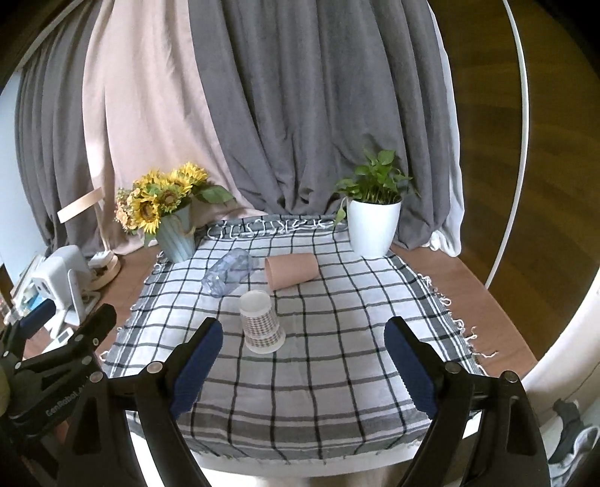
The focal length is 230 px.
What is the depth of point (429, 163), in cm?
48.7
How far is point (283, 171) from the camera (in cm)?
65.6
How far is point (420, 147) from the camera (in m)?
0.47
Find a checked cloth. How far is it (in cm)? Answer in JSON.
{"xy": [330, 394], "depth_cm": 30.0}
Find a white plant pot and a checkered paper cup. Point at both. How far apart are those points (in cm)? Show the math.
White plant pot: at (371, 224), depth ≈ 53.9 cm
Checkered paper cup: at (263, 333), depth ≈ 35.4 cm
Difference in the image plane ≈ 30.7 cm
Depth difference = 53.9 − 35.4 = 18.5 cm
Total distance = √(difference in the image plane² + depth difference²) = √(30.7² + 18.5²) = 35.8 cm
